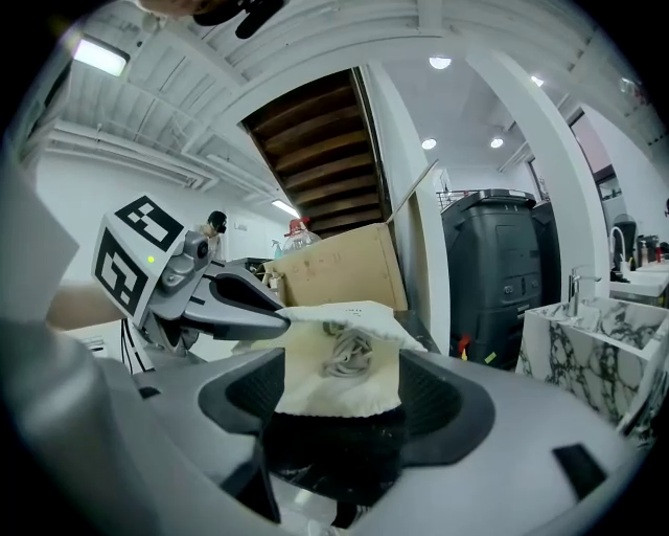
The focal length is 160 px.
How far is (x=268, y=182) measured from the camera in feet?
8.20

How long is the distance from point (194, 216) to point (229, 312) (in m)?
2.92

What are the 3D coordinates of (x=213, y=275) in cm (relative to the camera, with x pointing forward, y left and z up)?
(14.3, 13.1, -0.4)

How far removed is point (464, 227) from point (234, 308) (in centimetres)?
98.5

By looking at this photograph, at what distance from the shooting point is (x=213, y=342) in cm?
34.1

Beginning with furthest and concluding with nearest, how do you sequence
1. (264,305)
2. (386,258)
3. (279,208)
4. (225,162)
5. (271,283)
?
(279,208) → (225,162) → (271,283) → (386,258) → (264,305)

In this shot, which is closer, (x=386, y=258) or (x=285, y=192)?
(x=386, y=258)

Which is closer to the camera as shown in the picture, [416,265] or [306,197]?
[416,265]

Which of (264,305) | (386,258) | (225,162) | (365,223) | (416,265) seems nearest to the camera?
(264,305)

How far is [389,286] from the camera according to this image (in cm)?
49.9

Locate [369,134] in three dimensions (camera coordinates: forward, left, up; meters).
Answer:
(1.360, -0.347, 1.468)

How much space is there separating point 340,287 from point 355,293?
6.0cm

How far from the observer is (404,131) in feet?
2.16

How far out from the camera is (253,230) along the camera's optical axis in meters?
3.13

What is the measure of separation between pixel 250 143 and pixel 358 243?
2.12m

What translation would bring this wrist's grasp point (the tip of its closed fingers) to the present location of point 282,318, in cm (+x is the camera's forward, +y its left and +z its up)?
(5.6, 5.2, 0.2)

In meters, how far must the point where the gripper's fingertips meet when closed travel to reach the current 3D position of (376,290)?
0.43

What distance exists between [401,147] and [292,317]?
100.3 centimetres

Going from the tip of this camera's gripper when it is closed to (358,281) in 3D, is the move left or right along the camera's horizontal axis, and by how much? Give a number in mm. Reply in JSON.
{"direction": "right", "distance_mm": 78}

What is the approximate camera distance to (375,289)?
515 mm

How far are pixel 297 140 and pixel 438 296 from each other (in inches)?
81.26

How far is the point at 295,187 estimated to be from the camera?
2035 mm

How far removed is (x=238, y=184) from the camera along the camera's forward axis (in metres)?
2.31

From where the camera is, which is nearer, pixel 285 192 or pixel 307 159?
pixel 307 159

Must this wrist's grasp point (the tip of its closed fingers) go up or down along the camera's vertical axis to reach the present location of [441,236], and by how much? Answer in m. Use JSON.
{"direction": "up", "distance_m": 0.217}

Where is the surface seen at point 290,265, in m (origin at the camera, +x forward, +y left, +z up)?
(0.613, 0.186, 0.026)

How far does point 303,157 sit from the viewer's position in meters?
1.64
